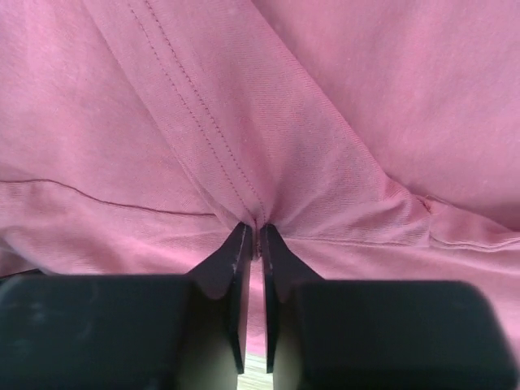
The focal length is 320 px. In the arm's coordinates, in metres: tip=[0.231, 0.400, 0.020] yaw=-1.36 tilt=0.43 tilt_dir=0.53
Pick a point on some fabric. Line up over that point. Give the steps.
Fabric: pixel (353, 125)
Where the gripper would land: (255, 233)
Error right in the image ≈ 0.039 m
Error up in the image ≈ 0.051 m
Image right, in the arm's axes = (cos(yaw), sin(yaw)) = (cos(-1.36), sin(-1.36)) = (0.209, -0.978)
Image up, in the arm's axes = (-sin(yaw), cos(yaw)) = (0.978, 0.209)
Move = error right * image right + error up * image up = 0.039 * (0.209, -0.978) + 0.051 * (0.978, 0.209) = (0.058, -0.027) m
Target = tip + move = (0.231, 0.400) + (0.058, -0.027) = (0.289, 0.373) m
Length of the move = sqrt(0.058^2 + (-0.027)^2) = 0.064 m
Lined up to begin with (within 0.02 m)? 0.064 >= 0.02, so no
